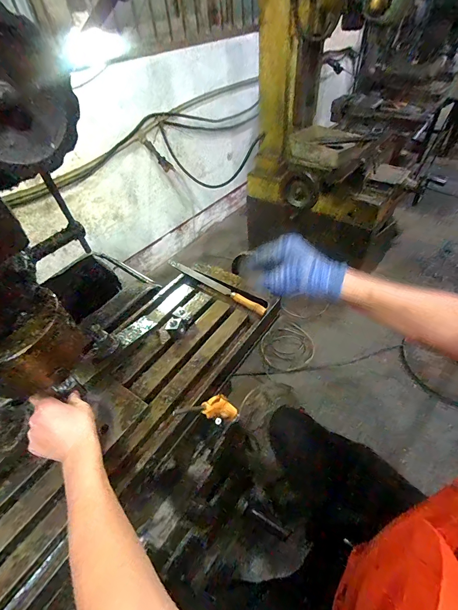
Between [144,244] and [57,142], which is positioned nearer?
[57,142]

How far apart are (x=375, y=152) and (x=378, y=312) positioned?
4.298 feet

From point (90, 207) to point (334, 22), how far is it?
1483 millimetres

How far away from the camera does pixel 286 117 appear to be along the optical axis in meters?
1.65

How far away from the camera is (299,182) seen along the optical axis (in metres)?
1.15

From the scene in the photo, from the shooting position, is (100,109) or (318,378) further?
(100,109)

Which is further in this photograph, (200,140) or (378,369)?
(200,140)

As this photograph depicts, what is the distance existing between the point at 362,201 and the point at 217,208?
1306mm

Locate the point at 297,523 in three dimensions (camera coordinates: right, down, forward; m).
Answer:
(0.133, 0.425, 0.580)

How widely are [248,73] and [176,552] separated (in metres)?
2.59

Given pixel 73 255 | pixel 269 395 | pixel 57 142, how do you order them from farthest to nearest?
1. pixel 73 255
2. pixel 269 395
3. pixel 57 142

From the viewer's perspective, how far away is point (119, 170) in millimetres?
1664

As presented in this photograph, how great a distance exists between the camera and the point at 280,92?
1.56 metres

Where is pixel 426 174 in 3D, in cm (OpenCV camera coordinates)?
(93.9, -61.9, 141.7)

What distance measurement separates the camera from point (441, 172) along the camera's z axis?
4.633 feet

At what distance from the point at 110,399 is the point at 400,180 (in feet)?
5.42

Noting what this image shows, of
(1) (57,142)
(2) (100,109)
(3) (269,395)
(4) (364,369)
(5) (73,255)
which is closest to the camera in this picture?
(1) (57,142)

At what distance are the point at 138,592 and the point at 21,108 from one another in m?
0.40

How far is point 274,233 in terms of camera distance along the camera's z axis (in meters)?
2.08

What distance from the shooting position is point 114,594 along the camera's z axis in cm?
24.4

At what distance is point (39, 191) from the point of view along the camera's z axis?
135.7 centimetres

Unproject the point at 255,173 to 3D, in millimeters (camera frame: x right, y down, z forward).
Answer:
(153, -759, 1720)

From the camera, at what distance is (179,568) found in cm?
49.7
